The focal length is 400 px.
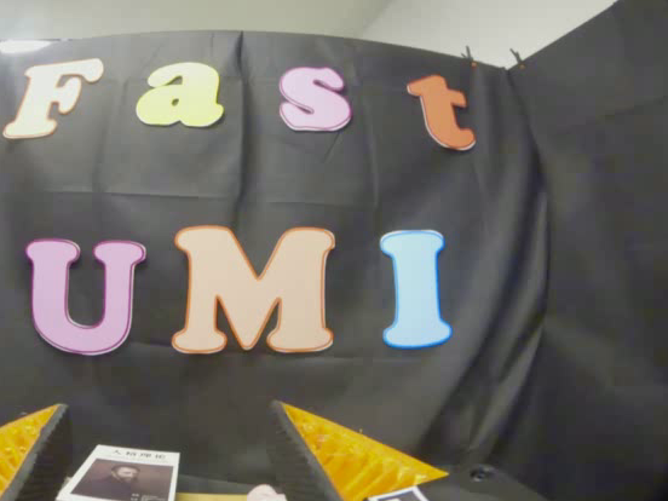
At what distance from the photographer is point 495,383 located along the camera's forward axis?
36.95 inches

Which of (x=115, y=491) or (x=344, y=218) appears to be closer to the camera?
(x=115, y=491)

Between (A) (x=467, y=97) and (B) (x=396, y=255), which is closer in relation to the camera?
(B) (x=396, y=255)

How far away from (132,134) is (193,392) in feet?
2.606

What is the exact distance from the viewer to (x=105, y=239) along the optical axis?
0.848m

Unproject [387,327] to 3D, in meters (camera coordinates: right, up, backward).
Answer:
(0.137, -0.203, -0.934)

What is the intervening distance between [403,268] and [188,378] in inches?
23.22

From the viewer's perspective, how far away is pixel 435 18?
1634 mm

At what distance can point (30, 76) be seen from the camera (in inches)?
36.82

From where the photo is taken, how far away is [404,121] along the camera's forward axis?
3.629 ft

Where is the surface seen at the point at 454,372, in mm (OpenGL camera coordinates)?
(320, -324, -913)

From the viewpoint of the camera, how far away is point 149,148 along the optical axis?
0.939m

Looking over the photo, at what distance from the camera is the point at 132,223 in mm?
871

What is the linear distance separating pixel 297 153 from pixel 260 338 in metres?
0.545

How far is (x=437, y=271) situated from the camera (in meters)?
0.991

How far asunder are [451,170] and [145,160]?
0.844 metres

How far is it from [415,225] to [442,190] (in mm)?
149

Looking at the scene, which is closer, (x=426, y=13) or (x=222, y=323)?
(x=222, y=323)

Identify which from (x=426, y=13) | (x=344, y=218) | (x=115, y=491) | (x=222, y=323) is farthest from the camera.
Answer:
(x=426, y=13)

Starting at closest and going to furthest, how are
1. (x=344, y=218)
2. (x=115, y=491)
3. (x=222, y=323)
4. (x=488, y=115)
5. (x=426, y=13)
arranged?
(x=115, y=491)
(x=222, y=323)
(x=344, y=218)
(x=488, y=115)
(x=426, y=13)

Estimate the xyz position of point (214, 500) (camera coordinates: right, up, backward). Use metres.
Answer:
(-0.174, -0.555, -0.603)

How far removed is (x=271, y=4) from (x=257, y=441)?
2.494 m

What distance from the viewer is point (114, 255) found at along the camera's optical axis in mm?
841
